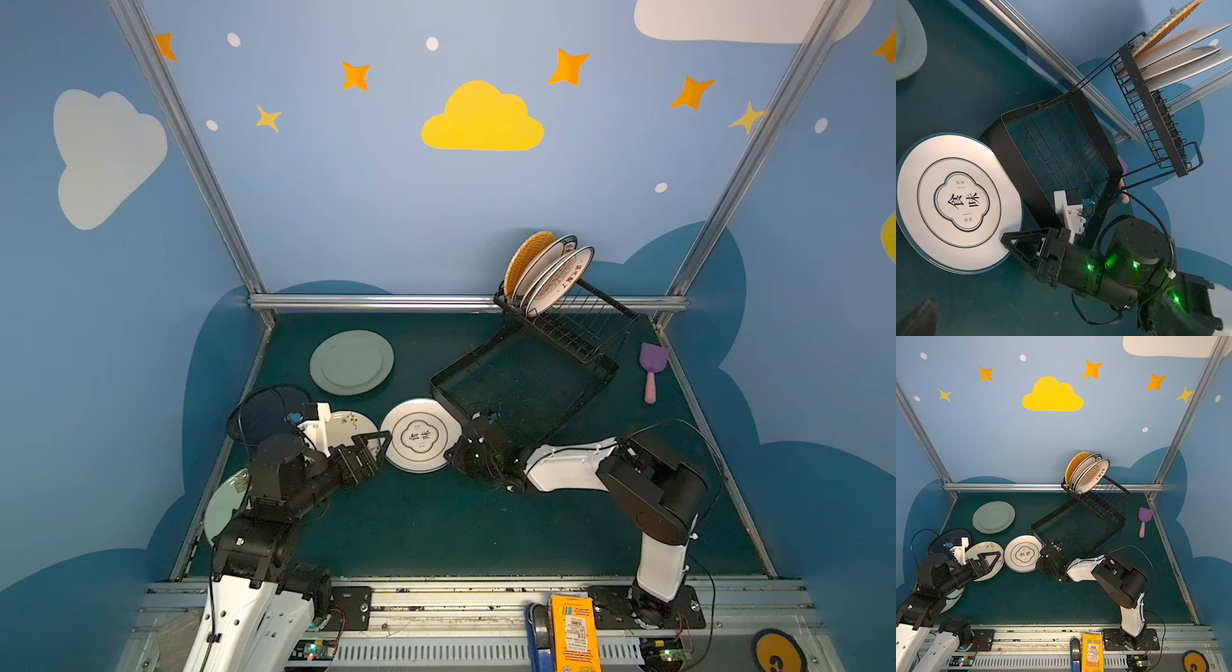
What side-to-side motion aligns the claw with the dish rack seen at (1018, 183) in cm? Answer in a sentence. To line the gripper up with the dish rack seen at (1018, 183), it needs to move 4.2 cm to the left.
In the direction the gripper is pointing, how far off is the dish rack seen at (1018, 183) in cm? Answer in a sentence. In the gripper's forward direction, the gap from the tips to the dish rack seen at (1018, 183) measures 27.6 cm.
